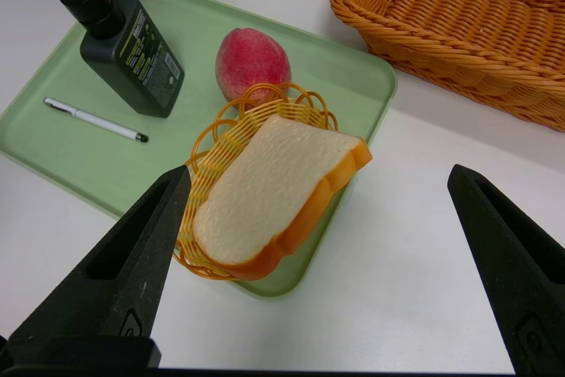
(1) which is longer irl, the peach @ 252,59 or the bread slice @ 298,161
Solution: bread slice
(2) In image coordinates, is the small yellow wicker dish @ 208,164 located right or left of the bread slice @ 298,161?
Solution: left
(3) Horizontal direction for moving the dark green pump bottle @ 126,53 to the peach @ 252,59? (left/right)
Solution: right
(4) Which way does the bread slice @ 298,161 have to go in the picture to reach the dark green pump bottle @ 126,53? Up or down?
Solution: up
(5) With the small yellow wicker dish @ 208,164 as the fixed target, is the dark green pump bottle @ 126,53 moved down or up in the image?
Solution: down
